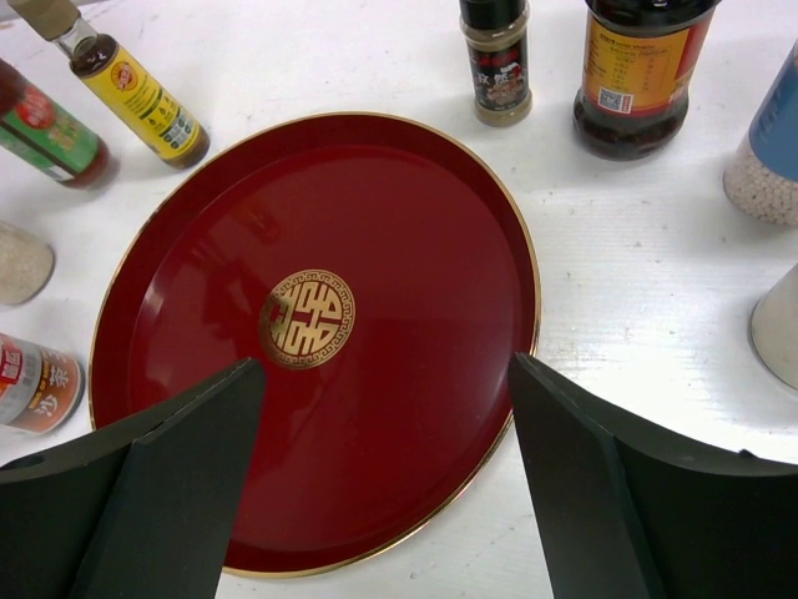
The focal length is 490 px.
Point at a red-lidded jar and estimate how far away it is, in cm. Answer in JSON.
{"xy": [644, 44], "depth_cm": 23.2}
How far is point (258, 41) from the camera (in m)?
0.457
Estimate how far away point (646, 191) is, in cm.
30.1
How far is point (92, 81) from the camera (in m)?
0.332
